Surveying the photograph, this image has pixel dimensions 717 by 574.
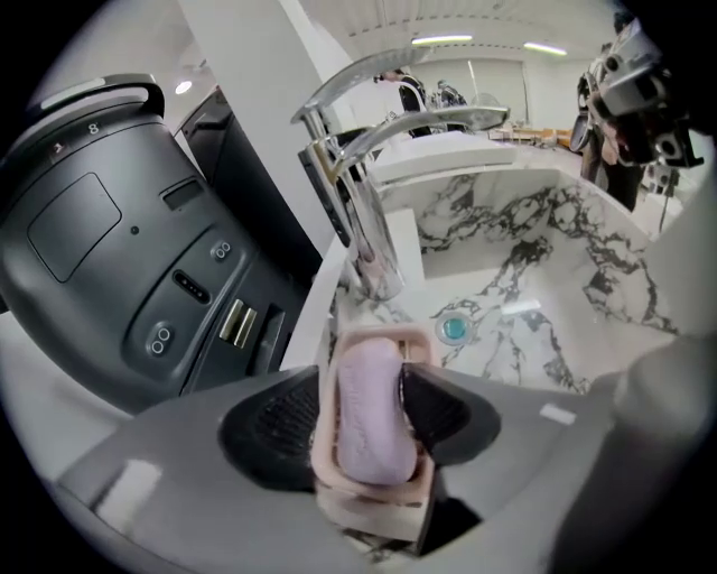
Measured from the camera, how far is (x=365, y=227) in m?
0.129

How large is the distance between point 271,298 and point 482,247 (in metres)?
0.549

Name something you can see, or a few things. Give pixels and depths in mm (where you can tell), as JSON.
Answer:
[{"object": "pale pink soap dish", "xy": [387, 334]}, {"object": "chrome faucet", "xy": [364, 225], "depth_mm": 128}]

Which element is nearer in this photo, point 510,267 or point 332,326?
point 332,326

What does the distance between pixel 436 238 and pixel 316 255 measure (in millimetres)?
402

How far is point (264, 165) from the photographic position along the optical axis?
0.366 meters

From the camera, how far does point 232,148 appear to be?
0.315 metres

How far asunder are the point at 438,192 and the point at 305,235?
0.417 meters

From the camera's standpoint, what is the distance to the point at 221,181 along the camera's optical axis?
0.383m

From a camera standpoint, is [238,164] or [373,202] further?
[238,164]

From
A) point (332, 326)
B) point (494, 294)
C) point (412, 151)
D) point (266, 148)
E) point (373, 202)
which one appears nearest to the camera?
point (373, 202)

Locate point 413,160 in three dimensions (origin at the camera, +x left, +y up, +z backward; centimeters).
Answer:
(-15.7, 36.5, -41.9)

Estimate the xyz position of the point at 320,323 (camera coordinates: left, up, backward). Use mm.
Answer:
(35, -35, -146)

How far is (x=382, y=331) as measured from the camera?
143 millimetres

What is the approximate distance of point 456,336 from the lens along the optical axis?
0.243 metres

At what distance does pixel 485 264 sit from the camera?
298 mm

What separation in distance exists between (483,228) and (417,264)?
23.0 cm

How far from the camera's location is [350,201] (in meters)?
0.115
